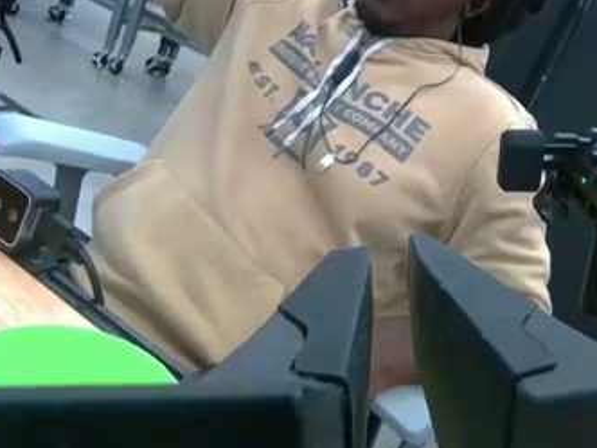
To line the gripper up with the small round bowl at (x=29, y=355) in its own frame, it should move 6.6 in to the left and 5.8 in down.
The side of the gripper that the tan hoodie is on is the left.
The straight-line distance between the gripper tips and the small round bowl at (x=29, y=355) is 10.7 in.
